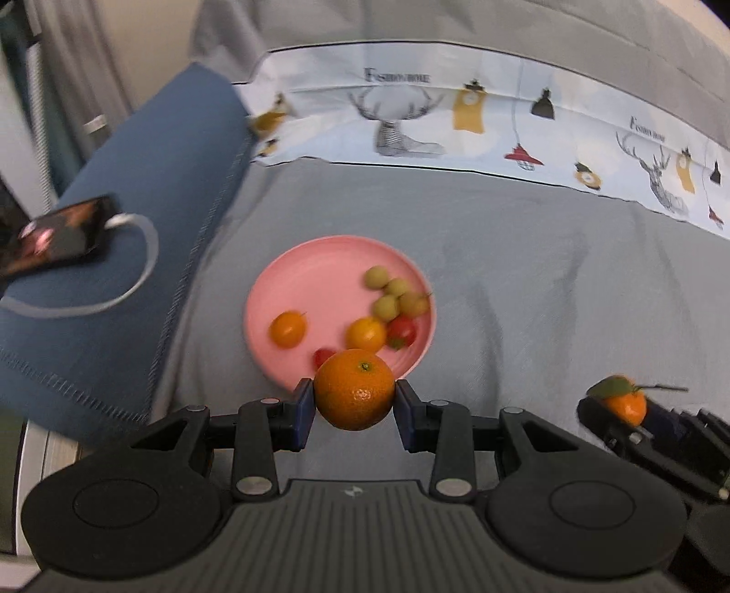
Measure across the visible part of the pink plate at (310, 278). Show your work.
True span ~ 19.6 cm
Edges: (249, 349), (392, 248)
Apparent span = sqrt((392 - 249)**2 + (349 - 248)**2) = 175 px
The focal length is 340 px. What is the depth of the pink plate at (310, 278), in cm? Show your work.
Depth = focal length * true span / apparent span = 340 * 19.6 / 175 = 38.1 cm
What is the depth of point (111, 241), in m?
0.254
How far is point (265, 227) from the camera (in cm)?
43.7
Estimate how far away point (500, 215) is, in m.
0.455
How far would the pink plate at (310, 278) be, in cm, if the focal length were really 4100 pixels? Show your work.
Depth = focal length * true span / apparent span = 4100 * 19.6 / 175 = 459.2 cm
